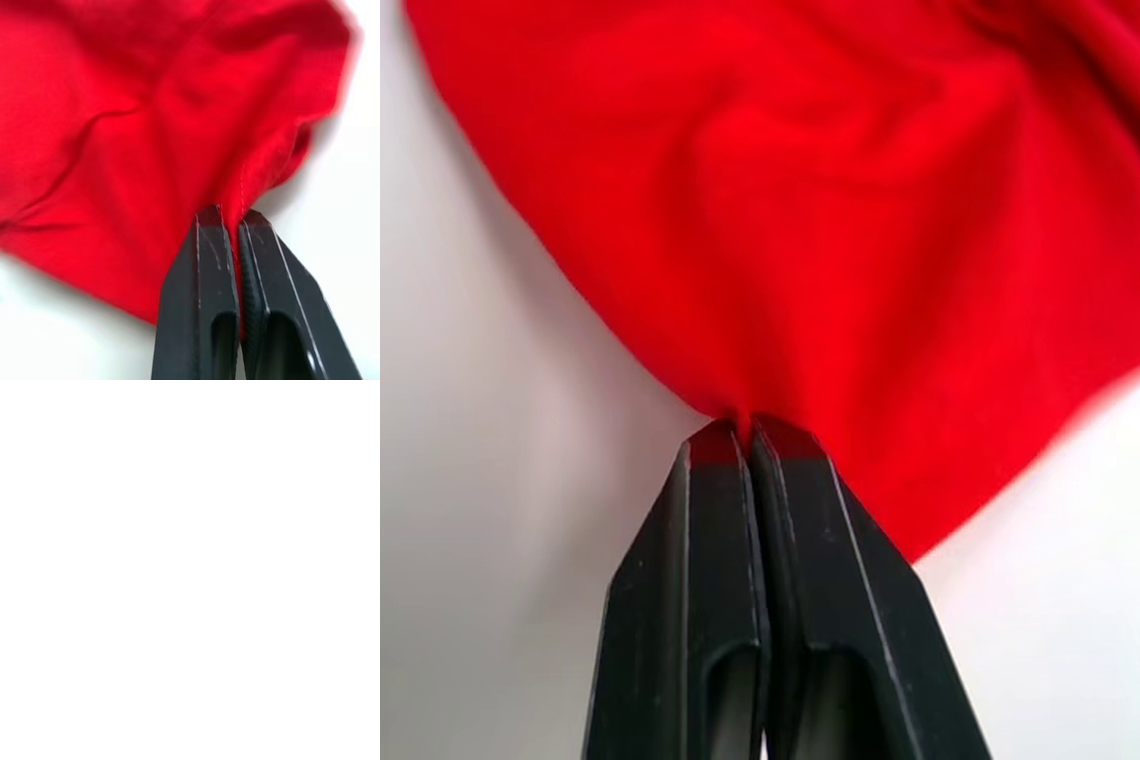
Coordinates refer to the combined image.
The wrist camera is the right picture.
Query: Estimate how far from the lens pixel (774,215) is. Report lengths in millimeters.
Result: About 126 millimeters.
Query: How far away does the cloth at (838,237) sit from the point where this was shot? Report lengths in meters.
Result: About 0.133 meters.
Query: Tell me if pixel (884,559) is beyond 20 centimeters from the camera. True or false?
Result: False.
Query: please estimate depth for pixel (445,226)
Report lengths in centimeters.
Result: About 12.2 centimeters.
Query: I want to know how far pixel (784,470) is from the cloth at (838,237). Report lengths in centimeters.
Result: About 7.4 centimeters.
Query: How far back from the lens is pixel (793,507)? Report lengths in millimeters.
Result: About 68 millimeters.
